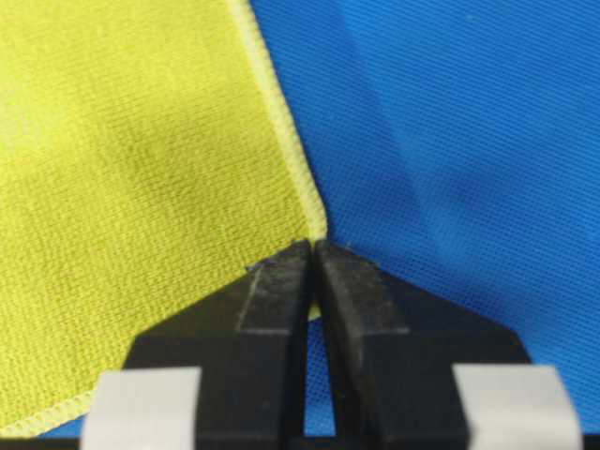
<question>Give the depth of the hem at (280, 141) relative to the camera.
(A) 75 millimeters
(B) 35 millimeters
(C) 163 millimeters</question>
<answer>C</answer>
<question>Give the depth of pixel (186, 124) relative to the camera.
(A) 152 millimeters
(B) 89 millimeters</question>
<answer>A</answer>
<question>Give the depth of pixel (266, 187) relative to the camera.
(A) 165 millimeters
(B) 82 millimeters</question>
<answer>A</answer>
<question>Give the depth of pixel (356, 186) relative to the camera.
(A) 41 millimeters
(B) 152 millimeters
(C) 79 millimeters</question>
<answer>B</answer>
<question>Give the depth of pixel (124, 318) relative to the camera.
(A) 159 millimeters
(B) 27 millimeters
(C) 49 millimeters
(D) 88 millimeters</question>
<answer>A</answer>
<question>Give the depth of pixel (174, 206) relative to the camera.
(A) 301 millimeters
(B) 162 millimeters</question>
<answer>B</answer>
